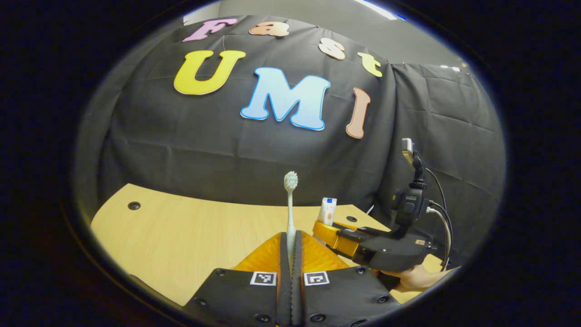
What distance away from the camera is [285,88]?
0.638 meters

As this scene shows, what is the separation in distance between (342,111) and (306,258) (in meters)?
0.840

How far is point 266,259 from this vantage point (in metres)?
0.076

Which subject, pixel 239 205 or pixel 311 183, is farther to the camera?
pixel 311 183

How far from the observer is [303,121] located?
0.709 m

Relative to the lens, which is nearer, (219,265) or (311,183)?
(219,265)

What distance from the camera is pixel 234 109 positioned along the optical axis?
0.596 m

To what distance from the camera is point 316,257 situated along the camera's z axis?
7.9 cm

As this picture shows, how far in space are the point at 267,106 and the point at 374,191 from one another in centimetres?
102.5

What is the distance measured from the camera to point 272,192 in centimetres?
75.6

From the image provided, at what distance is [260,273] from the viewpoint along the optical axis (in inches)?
2.22

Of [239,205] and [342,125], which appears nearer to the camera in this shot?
[239,205]

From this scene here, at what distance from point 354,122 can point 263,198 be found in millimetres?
718

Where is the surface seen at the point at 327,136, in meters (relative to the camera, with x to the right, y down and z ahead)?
(0.199, -0.197, 0.766)

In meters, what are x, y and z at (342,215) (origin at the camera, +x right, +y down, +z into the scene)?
(0.275, 0.285, 0.698)

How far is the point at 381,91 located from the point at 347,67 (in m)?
0.339

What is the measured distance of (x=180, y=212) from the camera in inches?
15.98
